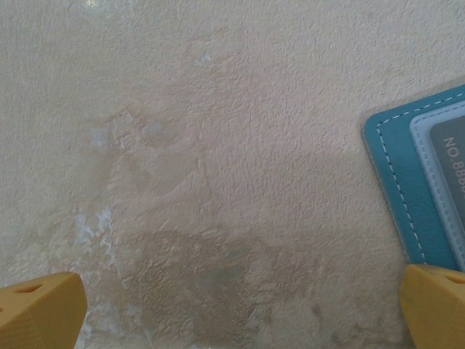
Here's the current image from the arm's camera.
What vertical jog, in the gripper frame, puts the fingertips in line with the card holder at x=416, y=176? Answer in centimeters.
3.0 cm up
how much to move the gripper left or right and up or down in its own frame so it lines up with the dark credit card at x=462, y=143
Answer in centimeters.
6.1 cm right; 4.0 cm up
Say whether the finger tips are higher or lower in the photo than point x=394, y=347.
higher
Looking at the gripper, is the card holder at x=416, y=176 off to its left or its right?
right
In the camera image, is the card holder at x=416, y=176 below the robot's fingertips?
no
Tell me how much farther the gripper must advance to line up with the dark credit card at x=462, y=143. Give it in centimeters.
about 1.1 cm
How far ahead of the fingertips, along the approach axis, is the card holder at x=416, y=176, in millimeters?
about 10 mm
